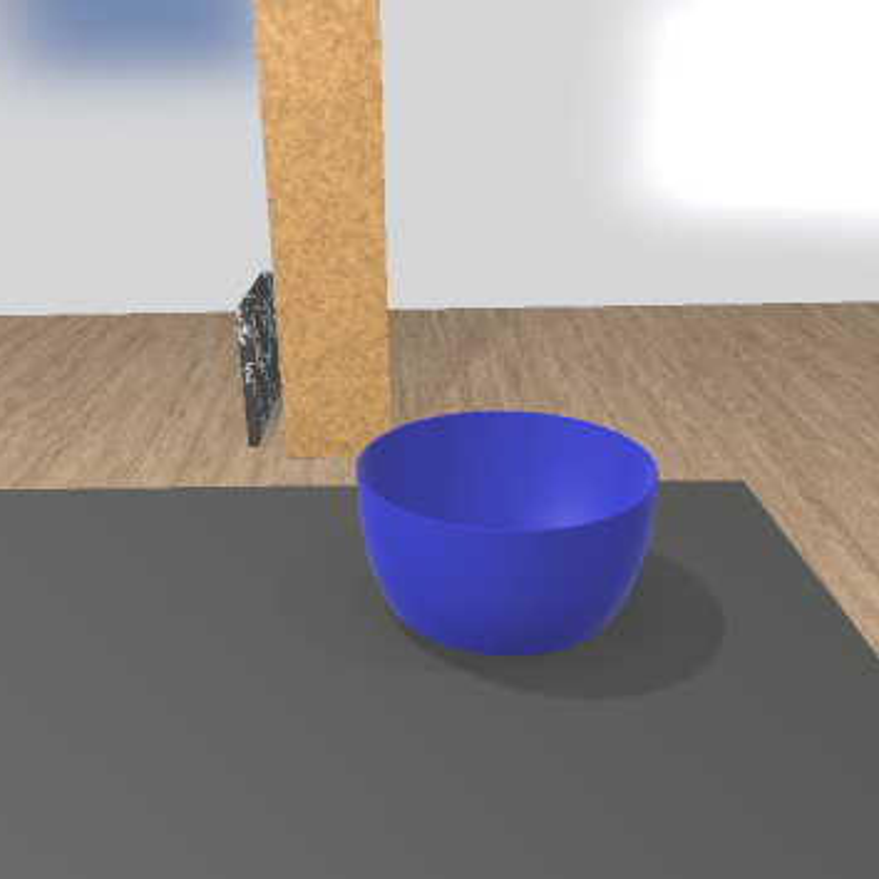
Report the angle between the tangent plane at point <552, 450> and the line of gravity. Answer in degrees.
3 deg
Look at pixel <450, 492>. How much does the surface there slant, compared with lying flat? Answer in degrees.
77 deg
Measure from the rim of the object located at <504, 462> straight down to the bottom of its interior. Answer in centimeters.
10.1 centimetres
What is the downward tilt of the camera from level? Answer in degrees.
22 deg
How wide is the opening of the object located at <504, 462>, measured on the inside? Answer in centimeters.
20.8 centimetres
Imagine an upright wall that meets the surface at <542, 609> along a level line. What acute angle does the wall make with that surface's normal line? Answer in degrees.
79 deg
